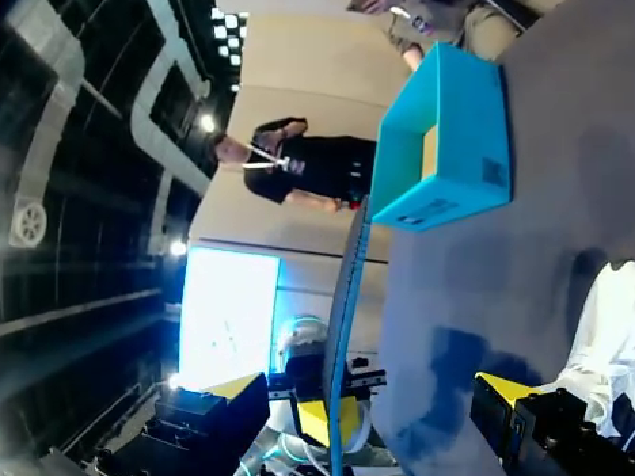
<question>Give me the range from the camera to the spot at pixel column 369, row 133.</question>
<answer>7.5 feet.</answer>
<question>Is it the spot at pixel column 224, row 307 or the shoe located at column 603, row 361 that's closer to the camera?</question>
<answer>The shoe located at column 603, row 361.</answer>
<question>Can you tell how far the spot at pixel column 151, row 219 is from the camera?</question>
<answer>14.1 feet.</answer>
